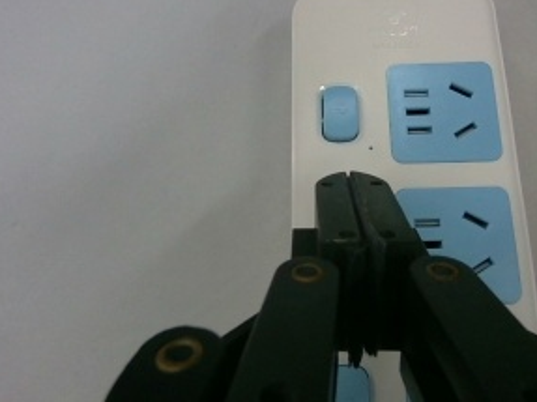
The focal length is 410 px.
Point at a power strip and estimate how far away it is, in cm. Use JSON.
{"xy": [403, 116], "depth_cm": 12.8}
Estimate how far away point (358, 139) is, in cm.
12.7
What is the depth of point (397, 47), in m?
0.134
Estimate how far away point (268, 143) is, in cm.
15.9
